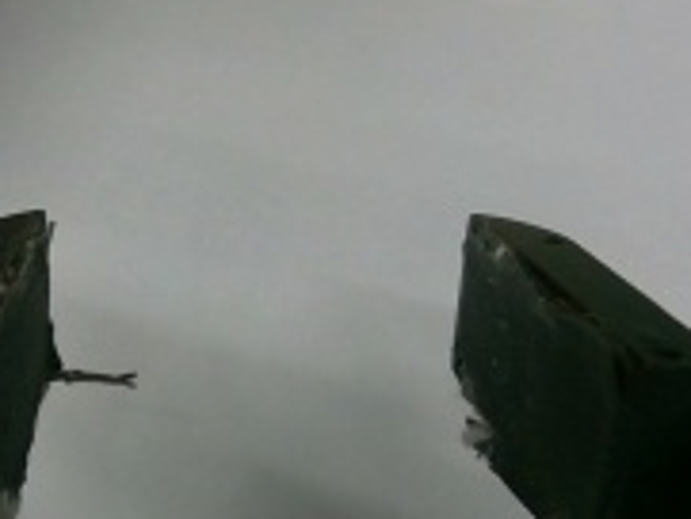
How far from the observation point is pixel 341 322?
146 millimetres

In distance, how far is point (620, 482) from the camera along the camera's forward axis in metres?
0.08

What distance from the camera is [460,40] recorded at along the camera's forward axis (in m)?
0.18

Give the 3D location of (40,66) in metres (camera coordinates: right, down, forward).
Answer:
(-0.069, -0.044, 0.180)

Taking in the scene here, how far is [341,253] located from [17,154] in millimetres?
72

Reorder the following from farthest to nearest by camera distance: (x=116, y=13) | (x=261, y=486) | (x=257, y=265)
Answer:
(x=116, y=13)
(x=257, y=265)
(x=261, y=486)

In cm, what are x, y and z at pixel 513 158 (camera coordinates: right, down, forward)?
(3.1, -1.9, 16.7)

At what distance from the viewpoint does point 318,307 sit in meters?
0.15

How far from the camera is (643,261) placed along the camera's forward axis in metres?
0.15

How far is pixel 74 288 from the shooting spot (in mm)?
148

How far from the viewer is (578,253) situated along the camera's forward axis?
95 mm

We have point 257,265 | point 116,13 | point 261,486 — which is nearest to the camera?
point 261,486

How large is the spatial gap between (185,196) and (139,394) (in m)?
0.04

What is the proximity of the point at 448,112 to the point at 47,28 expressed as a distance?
95mm

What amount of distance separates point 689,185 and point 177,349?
0.10 metres

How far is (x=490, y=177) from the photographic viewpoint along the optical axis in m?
0.16

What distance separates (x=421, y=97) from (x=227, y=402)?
0.08 metres

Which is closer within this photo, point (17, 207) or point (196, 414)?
point (196, 414)

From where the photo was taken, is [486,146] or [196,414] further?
[486,146]

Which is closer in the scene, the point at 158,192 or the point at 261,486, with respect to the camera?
the point at 261,486

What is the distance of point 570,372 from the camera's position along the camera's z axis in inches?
3.22

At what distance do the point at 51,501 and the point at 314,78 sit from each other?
0.330 feet

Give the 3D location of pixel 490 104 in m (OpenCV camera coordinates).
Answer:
(0.028, -0.031, 0.174)
